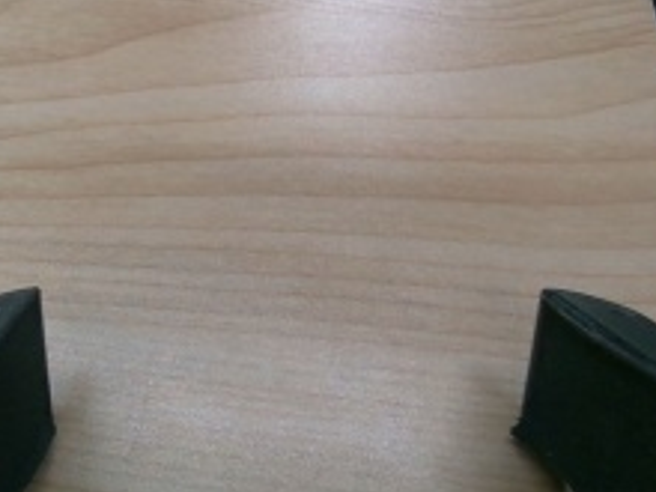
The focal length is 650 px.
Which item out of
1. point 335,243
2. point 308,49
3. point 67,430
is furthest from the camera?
point 308,49

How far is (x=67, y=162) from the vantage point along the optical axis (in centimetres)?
12.4

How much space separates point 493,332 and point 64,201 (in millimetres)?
82

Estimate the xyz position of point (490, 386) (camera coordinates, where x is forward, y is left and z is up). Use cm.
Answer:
(11.0, -2.6, -2.3)

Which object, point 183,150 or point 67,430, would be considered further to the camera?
point 183,150

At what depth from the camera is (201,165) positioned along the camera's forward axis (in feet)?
0.418

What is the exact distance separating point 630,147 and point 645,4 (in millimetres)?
46

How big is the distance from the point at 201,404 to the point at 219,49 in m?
0.082

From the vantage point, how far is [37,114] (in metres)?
0.130

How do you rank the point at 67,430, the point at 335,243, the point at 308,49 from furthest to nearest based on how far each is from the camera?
the point at 308,49 → the point at 335,243 → the point at 67,430

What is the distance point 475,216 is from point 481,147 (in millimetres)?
17

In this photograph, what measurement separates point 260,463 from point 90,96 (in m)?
0.085

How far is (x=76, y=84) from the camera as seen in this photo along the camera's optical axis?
13.5 centimetres

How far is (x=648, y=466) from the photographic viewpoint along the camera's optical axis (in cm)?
7.1

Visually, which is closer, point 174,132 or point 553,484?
point 553,484

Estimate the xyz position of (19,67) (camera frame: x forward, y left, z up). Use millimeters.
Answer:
(136, 67, 39)

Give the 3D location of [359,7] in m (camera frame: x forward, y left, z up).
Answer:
(0.157, -0.007, 0.055)

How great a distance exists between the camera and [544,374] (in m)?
0.088

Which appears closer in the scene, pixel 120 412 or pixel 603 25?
pixel 120 412

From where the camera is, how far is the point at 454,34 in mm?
155

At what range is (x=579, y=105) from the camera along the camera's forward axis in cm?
14.7

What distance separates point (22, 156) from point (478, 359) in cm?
9.4

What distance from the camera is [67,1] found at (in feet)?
0.489
